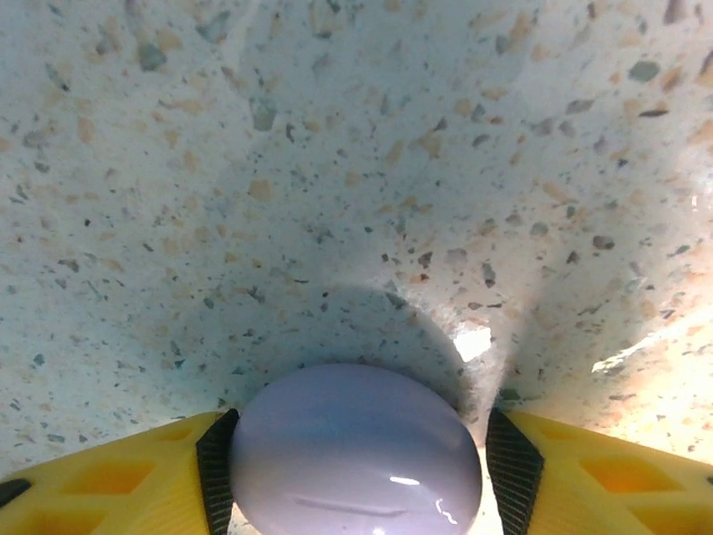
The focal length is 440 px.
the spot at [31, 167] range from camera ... 0.071m
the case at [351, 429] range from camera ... 0.075m
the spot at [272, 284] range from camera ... 0.078m
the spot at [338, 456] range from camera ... 0.075m
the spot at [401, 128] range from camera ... 0.062m
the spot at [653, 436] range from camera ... 0.088m
